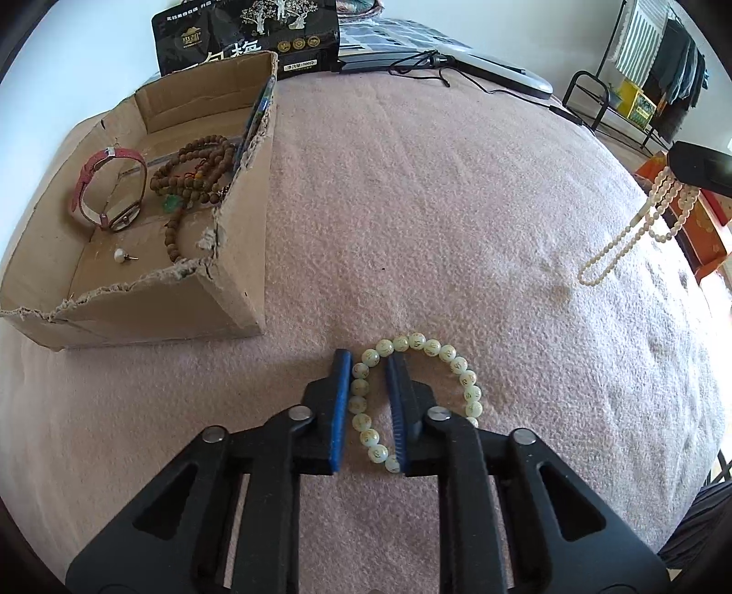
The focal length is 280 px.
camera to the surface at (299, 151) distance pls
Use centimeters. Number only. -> 19.0
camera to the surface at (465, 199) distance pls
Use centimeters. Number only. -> 17.4
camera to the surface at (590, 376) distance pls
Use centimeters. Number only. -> 11.9
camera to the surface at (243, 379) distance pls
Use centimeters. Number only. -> 11.0
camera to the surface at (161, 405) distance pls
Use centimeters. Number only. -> 9.8
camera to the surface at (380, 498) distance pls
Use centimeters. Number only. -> 9.0
